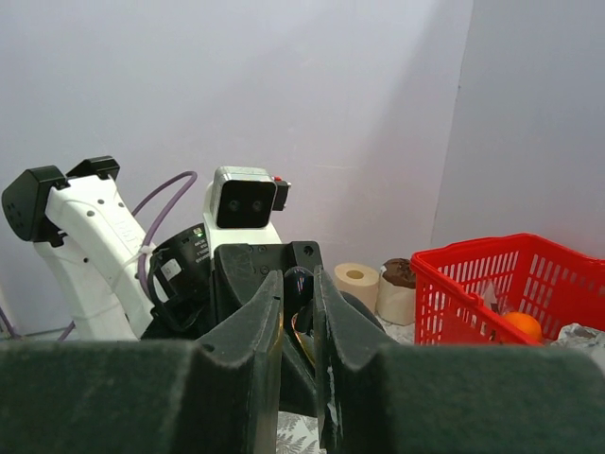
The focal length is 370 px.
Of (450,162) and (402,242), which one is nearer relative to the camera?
(450,162)

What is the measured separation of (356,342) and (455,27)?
3.181ft

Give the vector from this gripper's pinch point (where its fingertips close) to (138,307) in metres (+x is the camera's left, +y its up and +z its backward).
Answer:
(0.161, -0.057, -0.216)

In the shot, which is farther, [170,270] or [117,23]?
[117,23]

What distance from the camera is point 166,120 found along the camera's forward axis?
0.716 metres

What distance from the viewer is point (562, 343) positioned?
0.608 meters

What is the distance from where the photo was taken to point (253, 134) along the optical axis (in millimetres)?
782

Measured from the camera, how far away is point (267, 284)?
0.124 metres

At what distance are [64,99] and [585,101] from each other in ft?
3.032

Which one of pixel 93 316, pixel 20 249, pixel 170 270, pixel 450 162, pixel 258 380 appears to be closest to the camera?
pixel 258 380

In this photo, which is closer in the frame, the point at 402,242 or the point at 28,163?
the point at 28,163

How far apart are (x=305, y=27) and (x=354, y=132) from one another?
0.244 m

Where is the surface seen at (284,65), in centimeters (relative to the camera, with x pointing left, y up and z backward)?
(3.8, 33.5, -75.1)

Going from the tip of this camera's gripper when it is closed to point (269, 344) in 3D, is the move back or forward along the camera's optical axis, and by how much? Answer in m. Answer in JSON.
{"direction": "back", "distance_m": 0.068}

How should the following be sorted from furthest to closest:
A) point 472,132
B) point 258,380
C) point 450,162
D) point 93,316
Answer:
1. point 450,162
2. point 472,132
3. point 93,316
4. point 258,380

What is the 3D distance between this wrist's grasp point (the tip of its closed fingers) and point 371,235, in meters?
0.856

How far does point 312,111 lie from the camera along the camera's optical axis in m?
0.805

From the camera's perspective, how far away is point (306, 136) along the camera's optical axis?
82.2cm

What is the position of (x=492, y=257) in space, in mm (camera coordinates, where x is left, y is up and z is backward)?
(-374, -52, -727)

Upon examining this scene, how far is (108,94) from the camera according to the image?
0.667 m

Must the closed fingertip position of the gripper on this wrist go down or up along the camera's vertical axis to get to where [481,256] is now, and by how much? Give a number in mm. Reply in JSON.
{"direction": "down", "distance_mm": 30}

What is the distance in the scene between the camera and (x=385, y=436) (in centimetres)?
3.8

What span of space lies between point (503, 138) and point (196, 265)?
0.765 metres

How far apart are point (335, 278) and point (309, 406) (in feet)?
2.219

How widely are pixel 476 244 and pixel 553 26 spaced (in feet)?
1.427

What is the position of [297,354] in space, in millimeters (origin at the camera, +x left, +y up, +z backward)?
(3, -63, -190)

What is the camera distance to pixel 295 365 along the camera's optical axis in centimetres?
18.4
